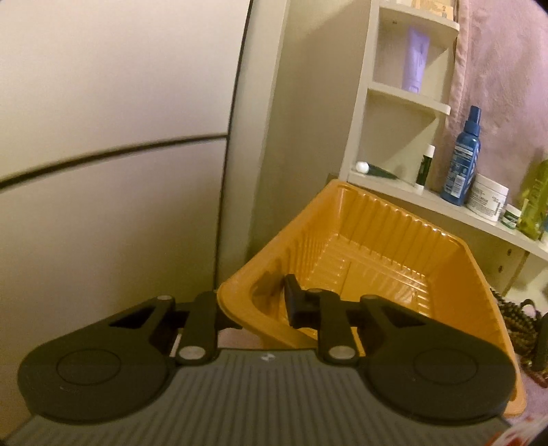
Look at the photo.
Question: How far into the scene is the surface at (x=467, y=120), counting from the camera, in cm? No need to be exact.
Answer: 27 centimetres

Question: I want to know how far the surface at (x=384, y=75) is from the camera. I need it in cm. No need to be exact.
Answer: 33 centimetres

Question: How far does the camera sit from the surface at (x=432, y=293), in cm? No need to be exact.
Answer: 25 centimetres

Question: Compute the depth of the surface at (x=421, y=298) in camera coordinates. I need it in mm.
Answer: 235 millimetres

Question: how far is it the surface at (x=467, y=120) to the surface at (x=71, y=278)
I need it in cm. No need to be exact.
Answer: 57 centimetres

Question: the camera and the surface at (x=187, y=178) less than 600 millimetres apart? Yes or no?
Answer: Yes

